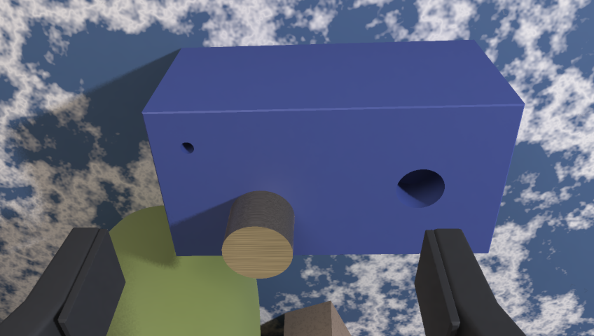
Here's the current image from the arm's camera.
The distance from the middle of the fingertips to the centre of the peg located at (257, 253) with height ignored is 4.1 cm.
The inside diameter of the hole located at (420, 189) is 1.8 cm.
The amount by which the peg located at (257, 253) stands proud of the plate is 2.0 cm.
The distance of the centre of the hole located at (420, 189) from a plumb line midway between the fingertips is 5.7 cm.
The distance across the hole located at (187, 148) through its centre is 0.5 cm.
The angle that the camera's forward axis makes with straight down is 34°.
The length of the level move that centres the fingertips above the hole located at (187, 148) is 3.5 cm.
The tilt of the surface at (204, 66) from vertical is 0°.
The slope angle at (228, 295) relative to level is 86°.
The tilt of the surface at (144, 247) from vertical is 6°.
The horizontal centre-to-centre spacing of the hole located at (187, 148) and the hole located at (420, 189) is 8.6 cm.
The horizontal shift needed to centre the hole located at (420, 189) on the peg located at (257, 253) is 6.1 cm.
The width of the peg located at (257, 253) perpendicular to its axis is 2.5 cm.
